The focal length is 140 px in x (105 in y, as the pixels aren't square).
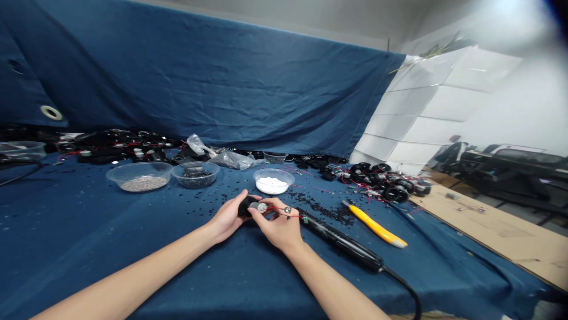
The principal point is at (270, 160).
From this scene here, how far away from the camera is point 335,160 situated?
2.787ft

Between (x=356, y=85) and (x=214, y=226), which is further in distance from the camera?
(x=356, y=85)

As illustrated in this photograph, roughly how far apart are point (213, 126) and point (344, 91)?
602 mm

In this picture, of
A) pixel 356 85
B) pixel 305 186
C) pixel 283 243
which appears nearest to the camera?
pixel 283 243

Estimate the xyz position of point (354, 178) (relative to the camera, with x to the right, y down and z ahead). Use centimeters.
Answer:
(36.4, 10.3, 61.8)

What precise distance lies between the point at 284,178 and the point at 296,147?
0.30 metres

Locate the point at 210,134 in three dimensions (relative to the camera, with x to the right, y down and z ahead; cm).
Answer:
(-27.5, -15.6, 64.2)

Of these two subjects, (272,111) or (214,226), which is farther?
(272,111)

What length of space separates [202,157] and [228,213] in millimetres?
488

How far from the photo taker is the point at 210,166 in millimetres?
572

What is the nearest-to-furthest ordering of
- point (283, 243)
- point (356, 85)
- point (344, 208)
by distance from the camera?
point (283, 243) < point (344, 208) < point (356, 85)

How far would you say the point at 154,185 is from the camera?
412mm

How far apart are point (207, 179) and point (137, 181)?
0.626 ft

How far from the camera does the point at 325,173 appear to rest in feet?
2.08

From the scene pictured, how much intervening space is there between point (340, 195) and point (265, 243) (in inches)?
13.37

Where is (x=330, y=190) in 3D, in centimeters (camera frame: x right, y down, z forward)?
(22.5, 14.8, 53.4)

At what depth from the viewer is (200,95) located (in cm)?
55.8

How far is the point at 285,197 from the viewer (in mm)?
455

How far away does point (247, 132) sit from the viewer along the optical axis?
0.65 meters

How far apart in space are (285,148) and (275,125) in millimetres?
167

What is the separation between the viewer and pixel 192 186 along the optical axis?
0.43 m

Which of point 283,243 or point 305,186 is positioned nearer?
point 283,243

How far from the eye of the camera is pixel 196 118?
604 millimetres
